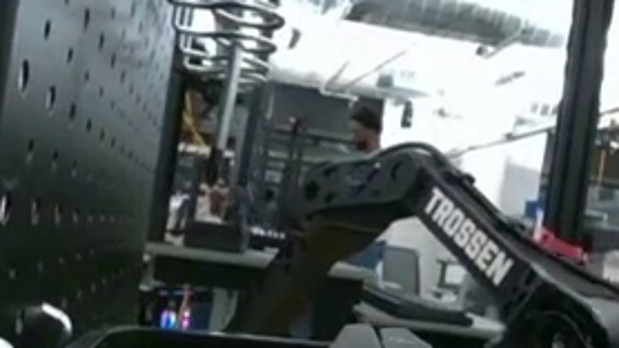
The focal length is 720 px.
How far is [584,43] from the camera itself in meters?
0.802

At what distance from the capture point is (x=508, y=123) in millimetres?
4963

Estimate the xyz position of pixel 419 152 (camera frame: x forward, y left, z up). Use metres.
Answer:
(0.561, -0.085, 0.015)

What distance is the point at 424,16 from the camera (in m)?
4.635

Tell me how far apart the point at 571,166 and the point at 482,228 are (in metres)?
0.351

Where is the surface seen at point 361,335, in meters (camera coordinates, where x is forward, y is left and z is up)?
(0.098, -0.007, -0.022)

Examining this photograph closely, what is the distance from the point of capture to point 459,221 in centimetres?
51.4

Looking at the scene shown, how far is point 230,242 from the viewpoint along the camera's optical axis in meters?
1.472

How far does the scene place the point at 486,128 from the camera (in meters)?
4.998

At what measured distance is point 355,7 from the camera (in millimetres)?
4671

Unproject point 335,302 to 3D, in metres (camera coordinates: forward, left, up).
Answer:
(1.414, -0.051, -0.254)

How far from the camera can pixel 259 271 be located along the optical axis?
1.409m

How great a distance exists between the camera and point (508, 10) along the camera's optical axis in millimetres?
4526
